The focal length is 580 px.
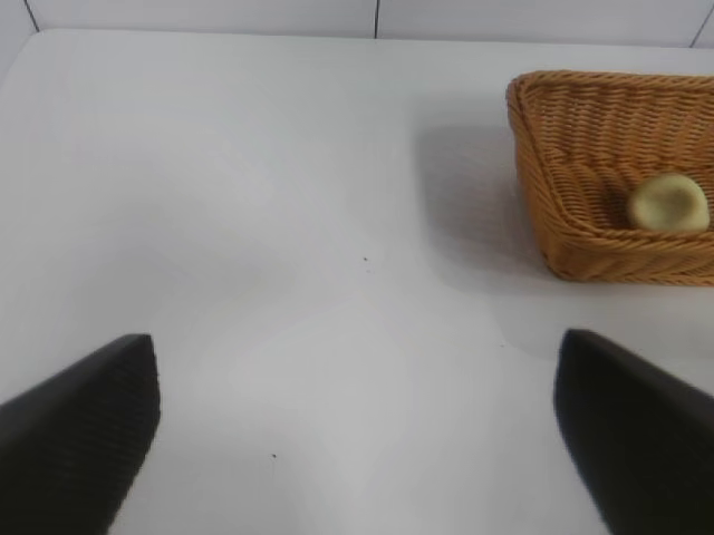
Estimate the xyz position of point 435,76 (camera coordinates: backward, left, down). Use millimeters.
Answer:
(-636, -79, -194)

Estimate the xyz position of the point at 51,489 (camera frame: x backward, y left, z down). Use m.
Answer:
(-0.084, 0.045, 0.035)

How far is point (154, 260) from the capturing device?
45.5cm

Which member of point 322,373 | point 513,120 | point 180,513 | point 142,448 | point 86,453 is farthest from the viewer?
point 513,120

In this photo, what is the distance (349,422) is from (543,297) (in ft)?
0.61

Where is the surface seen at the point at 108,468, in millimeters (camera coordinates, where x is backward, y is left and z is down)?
(-103, 45, 38)

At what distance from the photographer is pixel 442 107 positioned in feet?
1.97

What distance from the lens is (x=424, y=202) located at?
1.681 feet

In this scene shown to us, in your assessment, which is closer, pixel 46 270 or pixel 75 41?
pixel 46 270

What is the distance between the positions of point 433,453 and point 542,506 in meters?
0.07

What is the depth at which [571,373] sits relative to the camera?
4.61 inches

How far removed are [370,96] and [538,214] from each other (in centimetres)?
24.6

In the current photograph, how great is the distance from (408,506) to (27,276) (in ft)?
1.06

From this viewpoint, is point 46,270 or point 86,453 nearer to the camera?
point 86,453

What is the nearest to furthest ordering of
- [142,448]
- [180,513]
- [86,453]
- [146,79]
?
[86,453] < [142,448] < [180,513] < [146,79]

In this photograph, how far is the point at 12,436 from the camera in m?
0.08

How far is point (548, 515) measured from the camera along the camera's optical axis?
1.143 feet

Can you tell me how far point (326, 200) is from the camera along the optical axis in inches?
19.96

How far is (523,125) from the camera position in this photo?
1.519 ft

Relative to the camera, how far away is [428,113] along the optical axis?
594 millimetres

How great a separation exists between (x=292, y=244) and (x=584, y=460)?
377 millimetres

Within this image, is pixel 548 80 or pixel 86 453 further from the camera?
pixel 548 80

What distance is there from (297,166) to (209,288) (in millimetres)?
151
